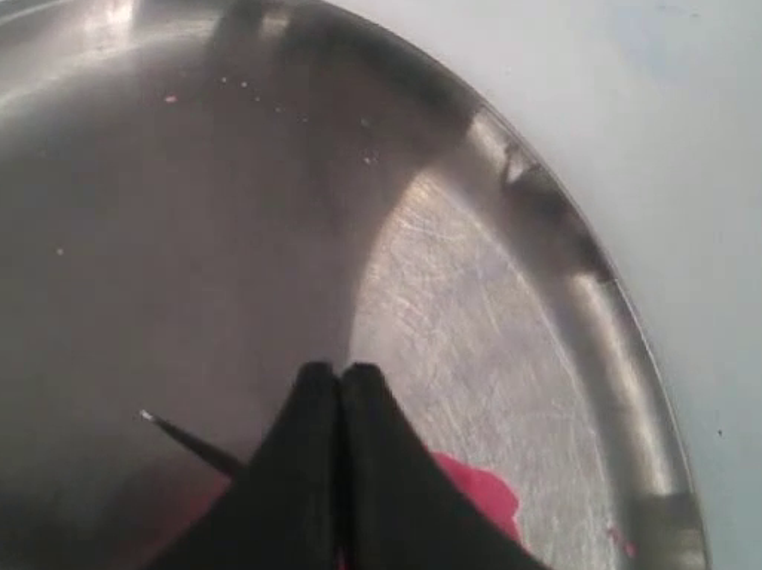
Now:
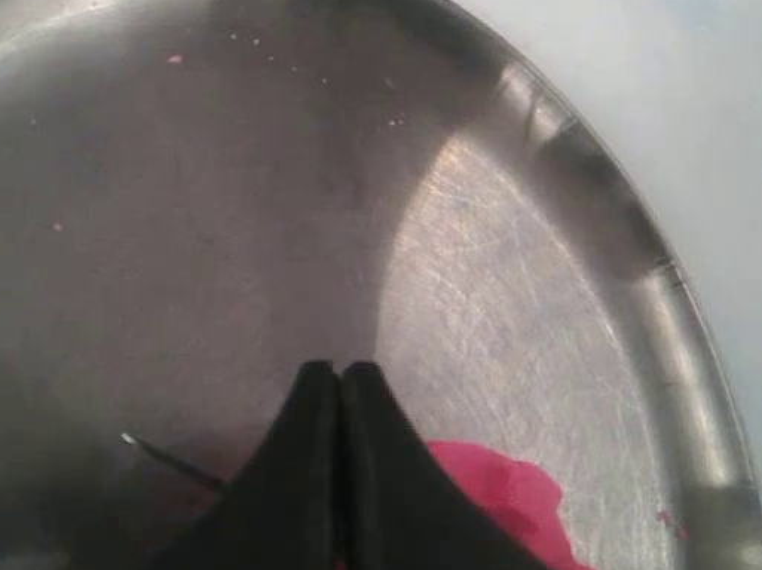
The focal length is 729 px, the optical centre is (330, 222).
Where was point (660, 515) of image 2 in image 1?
[609, 532]
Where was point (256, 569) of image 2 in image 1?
on the gripper
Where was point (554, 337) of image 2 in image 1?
[513, 362]
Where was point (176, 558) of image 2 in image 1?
on the gripper
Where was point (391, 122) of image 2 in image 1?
[365, 159]
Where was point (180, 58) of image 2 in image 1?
[175, 98]
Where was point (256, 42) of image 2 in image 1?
[244, 84]
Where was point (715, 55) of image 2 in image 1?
[667, 103]
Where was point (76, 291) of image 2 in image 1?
[75, 310]
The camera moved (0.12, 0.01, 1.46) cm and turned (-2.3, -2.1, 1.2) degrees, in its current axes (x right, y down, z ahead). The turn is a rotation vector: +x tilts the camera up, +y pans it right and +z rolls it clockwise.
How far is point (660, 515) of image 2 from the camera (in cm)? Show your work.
Same point in image 1: (609, 532)
Lens distortion: small
Without the rotation = (609, 532) rotated by (2.3, 2.1, -1.2) degrees = (641, 496)
Shift in x = 641 - 660 = -19 px
Pixels from centre = 641 - 330 = 311 px
Depth = (focal length * move right - pixels from centre * move ahead) / shift = (729 * 0.12 - 311 * 1.46) / (-19) = (87.48 - 454.06) / (-19) = -366.58 / (-19) = 19.3 cm
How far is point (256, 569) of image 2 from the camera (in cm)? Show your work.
Same point in image 1: it moves with the camera, so can't triangulate
Depth by eye ≈ 6.5 cm
